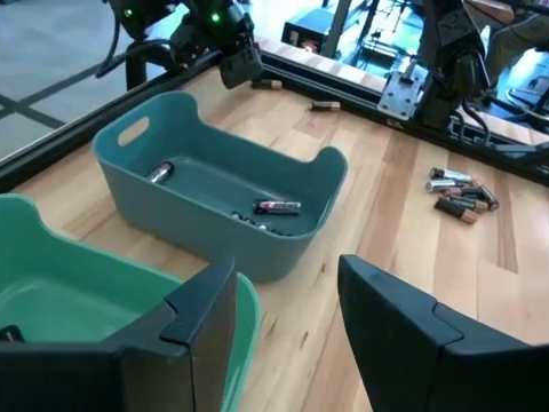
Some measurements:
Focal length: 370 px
The depth at the spot at column 365, row 214 is 424 millimetres.
Seen from the camera, of the spot at column 68, row 157 and the spot at column 382, row 362 the further one is the spot at column 68, row 157.
Ranking the spot at column 309, row 182 and the spot at column 172, row 310 by depth, the farther comes out as the spot at column 309, row 182.
Of the spot at column 229, row 55 and the spot at column 2, row 268, the one sitting further away is the spot at column 229, row 55.
